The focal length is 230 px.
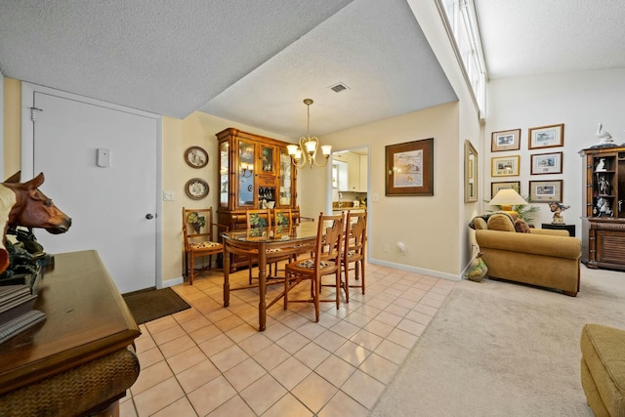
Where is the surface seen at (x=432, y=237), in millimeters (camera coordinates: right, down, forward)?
(1687, 413, 3184)

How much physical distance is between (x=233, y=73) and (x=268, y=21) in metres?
0.68

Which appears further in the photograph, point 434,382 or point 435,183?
point 435,183

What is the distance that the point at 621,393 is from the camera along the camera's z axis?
0.80 m

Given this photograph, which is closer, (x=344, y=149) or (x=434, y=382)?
(x=434, y=382)

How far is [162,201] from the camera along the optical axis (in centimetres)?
283

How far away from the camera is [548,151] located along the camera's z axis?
4.27 m

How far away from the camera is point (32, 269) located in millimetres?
779

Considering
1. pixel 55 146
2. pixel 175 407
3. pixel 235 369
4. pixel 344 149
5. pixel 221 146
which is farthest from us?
pixel 344 149

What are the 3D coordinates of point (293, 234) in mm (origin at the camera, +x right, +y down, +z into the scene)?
(-188, 261, 2234)

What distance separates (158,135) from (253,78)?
55.8 inches

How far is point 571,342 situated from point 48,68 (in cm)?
461

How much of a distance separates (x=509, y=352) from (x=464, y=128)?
2.79 meters

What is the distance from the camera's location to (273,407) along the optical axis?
1186 mm

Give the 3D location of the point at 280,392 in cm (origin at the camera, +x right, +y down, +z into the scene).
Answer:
(-18, 104, 128)

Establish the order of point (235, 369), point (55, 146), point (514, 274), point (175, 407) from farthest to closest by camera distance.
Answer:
point (514, 274) → point (55, 146) → point (235, 369) → point (175, 407)

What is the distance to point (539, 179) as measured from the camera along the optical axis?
437 cm

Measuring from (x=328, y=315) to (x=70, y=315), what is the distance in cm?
183

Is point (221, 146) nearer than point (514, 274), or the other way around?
point (514, 274)

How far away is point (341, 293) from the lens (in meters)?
2.63

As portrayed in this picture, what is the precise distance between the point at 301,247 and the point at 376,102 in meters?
2.17

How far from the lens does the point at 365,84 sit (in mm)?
2506

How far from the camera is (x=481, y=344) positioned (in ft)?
5.56
